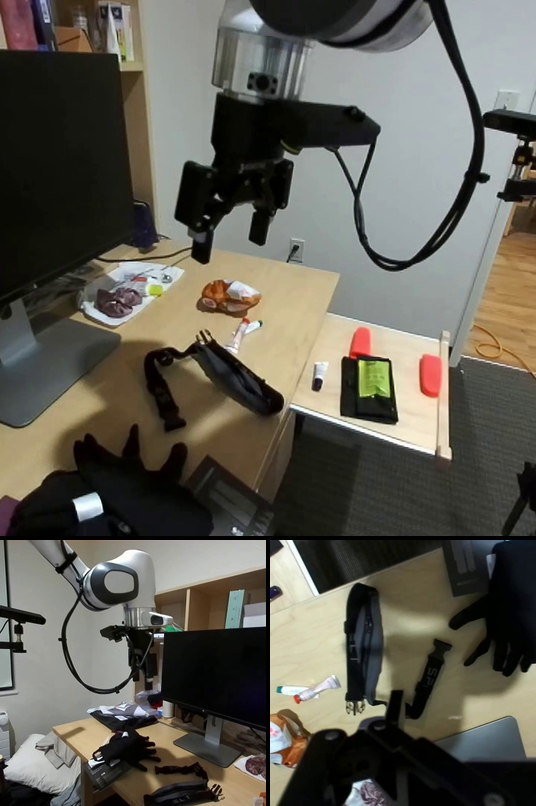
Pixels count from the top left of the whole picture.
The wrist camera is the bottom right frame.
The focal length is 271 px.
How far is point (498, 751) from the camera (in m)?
0.605
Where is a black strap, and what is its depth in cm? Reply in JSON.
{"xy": [429, 673], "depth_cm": 49.5}
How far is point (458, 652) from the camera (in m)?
0.497
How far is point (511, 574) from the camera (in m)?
0.399
